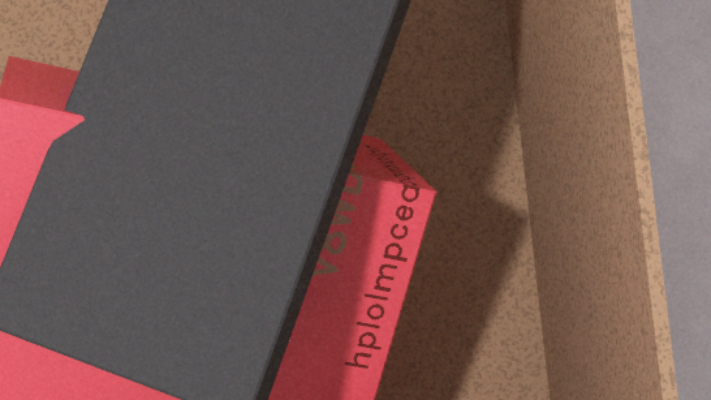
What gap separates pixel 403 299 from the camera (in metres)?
0.39

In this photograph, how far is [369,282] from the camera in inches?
15.06

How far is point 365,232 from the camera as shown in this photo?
0.38m

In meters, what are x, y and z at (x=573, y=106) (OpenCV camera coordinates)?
(0.072, -0.031, 0.393)

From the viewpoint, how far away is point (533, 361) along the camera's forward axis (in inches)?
19.35

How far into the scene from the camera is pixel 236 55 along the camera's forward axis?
1.134ft

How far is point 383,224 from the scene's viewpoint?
1.240 feet

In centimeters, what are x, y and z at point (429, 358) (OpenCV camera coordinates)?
(3.0, 6.6, 49.0)

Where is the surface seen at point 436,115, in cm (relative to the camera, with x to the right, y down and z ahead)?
(3.4, -3.6, 49.5)

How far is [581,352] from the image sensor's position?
1.382 feet

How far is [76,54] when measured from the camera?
1.612 feet

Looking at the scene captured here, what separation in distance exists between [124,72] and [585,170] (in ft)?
0.50

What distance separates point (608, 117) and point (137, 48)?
0.465ft

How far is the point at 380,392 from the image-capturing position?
489 millimetres
